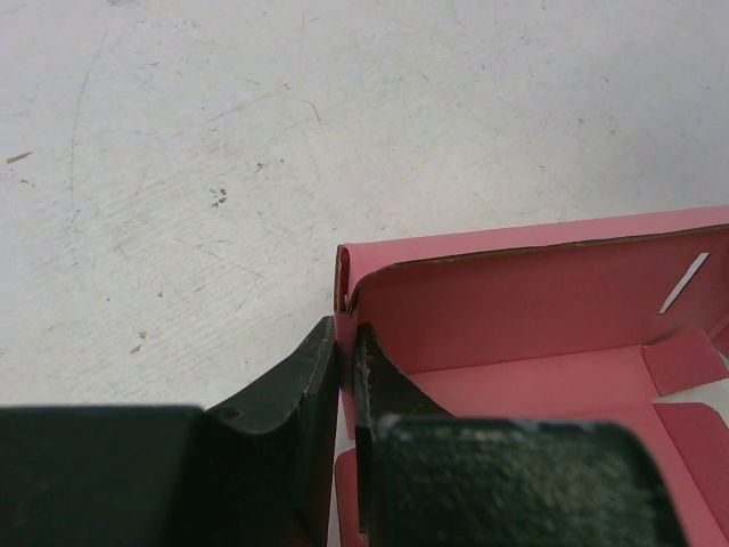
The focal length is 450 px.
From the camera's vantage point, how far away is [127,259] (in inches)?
8.16

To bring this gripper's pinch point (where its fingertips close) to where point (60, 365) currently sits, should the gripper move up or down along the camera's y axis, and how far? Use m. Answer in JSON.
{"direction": "down", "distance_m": 0.019}

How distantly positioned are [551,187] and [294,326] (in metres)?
0.15

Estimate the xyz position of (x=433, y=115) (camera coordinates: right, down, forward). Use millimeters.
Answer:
(39, -90, 246)

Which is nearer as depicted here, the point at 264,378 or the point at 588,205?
the point at 264,378

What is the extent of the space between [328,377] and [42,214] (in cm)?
19.7

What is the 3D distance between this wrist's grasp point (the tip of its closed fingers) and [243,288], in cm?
7.3

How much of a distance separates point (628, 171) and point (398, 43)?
0.493 ft

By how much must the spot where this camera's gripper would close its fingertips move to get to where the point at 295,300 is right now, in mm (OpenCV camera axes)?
(-25, -7, 50)

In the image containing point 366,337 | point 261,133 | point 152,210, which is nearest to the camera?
point 366,337

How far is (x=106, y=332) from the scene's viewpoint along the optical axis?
19.3 centimetres

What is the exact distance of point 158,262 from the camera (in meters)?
0.21

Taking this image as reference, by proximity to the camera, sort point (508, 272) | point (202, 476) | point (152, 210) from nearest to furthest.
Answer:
point (202, 476) → point (508, 272) → point (152, 210)

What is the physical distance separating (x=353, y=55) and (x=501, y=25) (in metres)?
0.10

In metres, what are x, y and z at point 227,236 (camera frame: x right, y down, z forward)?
(-0.064, -0.020, 0.213)

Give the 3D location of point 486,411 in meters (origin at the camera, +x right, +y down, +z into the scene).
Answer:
(0.049, 0.053, 0.176)

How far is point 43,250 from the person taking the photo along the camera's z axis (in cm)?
20.9

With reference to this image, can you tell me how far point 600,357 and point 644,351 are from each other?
0.062 feet

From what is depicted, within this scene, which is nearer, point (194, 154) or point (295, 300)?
point (295, 300)

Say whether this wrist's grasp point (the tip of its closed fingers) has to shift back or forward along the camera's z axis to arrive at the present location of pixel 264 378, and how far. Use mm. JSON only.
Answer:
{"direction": "back", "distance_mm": 56}

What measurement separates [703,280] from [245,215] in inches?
7.51

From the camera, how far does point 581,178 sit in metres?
0.23

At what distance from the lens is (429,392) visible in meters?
0.18

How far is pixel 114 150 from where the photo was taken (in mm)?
234

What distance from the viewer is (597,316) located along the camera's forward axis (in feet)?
0.55

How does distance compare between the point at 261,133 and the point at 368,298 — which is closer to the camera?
the point at 368,298

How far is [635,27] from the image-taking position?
278 millimetres
